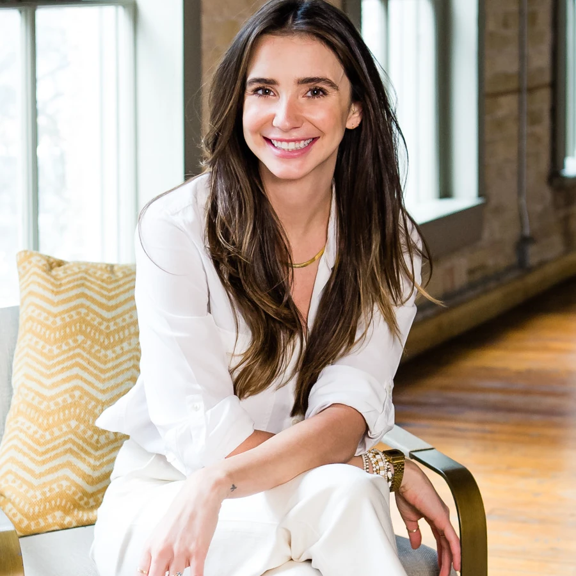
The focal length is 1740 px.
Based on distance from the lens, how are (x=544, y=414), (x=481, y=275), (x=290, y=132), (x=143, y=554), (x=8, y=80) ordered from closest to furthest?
1. (x=143, y=554)
2. (x=290, y=132)
3. (x=8, y=80)
4. (x=544, y=414)
5. (x=481, y=275)

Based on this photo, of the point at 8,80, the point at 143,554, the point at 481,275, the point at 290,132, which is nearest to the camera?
the point at 143,554

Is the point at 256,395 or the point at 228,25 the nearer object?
the point at 256,395

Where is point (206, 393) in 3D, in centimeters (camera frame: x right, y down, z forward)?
(-14, 18, 298)

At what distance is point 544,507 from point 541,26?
6.69 m

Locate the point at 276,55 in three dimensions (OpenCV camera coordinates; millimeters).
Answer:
(-20, -407, 3047)

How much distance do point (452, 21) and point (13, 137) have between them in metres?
5.07

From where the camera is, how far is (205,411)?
9.64 ft

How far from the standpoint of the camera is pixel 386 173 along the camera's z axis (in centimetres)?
342

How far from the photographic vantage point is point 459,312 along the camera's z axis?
9.66m

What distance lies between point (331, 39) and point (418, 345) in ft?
19.2

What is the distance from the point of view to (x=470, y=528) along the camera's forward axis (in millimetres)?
2973

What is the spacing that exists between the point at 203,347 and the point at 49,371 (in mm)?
520

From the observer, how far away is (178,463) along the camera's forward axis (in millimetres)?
3026

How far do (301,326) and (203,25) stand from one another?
264 centimetres

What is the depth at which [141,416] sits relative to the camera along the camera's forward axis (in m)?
3.19

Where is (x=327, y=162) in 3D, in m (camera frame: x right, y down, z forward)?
(0.08, -0.24, 3.34)

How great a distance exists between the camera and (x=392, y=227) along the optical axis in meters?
3.37

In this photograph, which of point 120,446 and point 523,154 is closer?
point 120,446

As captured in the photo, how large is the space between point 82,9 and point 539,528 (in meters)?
2.15

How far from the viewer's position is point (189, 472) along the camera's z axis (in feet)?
9.74

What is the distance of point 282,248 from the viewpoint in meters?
3.33

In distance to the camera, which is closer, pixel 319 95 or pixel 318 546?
pixel 318 546
